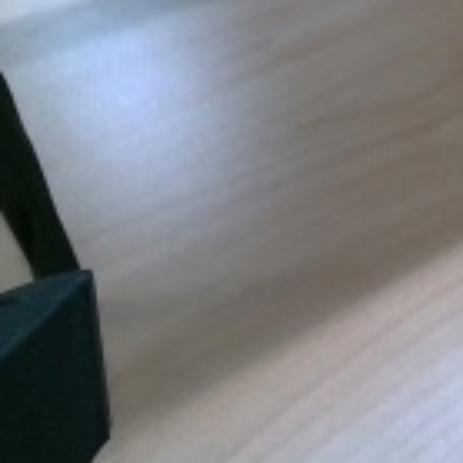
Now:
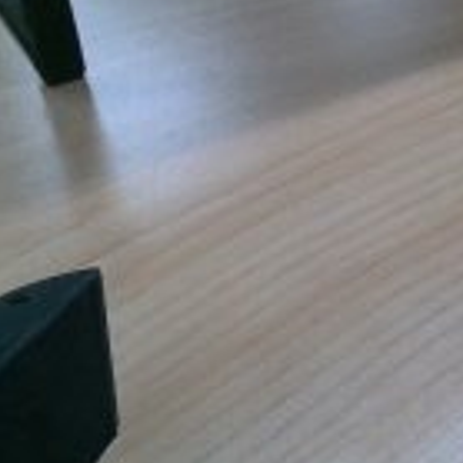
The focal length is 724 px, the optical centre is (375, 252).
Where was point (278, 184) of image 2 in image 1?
[282, 438]
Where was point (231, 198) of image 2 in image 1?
[239, 457]
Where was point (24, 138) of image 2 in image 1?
hidden
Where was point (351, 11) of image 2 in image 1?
[341, 187]
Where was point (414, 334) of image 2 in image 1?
out of view
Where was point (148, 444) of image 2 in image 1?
out of view
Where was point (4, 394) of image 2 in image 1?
on the gripper
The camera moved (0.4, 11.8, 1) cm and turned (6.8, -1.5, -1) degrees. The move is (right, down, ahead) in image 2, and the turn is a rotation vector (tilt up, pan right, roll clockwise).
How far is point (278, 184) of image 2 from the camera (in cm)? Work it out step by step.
In image 1: (282, 438)
Lens distortion: small
Corrected for the turn = (282, 438) rotated by (-6.8, 1.5, 1) degrees = (294, 531)
Shift in y = 531 - 184 = 347 px
Pixels from centre = 531 - 252 = 279 px
Depth = (focal length * move down - pixels from centre * move ahead) / shift = (724 * 11.8 - 279 * 1) / 347 = (8543.2 - 279) / 347 = 8264.2 / 347 = 23.8 cm
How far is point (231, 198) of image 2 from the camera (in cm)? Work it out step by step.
In image 1: (239, 457)
Lens distortion: small
Corrected for the turn = (239, 457) rotated by (-6.8, 1.5, 1) degrees = (249, 550)
Shift in y = 550 - 198 = 352 px
Pixels from centre = 550 - 252 = 298 px
Depth = (focal length * move down - pixels from centre * move ahead) / shift = (724 * 11.8 - 298 * 1) / 352 = (8543.2 - 298) / 352 = 8245.2 / 352 = 23.4 cm
